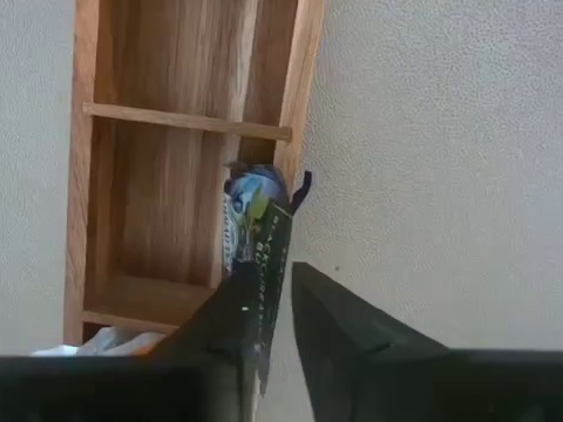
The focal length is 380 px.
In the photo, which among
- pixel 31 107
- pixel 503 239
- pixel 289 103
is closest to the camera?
pixel 289 103

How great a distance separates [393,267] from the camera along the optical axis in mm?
188

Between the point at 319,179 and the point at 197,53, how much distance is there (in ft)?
0.253

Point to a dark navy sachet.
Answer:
[257, 253]

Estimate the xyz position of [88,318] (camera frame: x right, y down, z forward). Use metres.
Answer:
(-0.073, 0.041, 0.136)

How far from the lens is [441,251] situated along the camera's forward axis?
18.8cm

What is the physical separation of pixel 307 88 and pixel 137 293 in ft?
0.363

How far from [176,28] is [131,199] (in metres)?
0.077

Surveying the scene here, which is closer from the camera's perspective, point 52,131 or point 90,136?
point 90,136

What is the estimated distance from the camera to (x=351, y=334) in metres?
0.066

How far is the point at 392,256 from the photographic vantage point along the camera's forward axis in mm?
187

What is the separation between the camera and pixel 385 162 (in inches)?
7.01

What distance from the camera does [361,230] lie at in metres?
0.184

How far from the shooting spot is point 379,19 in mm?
166

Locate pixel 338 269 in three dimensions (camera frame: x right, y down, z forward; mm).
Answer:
(27, 28, 188)

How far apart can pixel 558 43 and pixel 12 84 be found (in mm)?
241

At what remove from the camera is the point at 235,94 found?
16.2cm

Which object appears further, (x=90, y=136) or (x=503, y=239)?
(x=503, y=239)
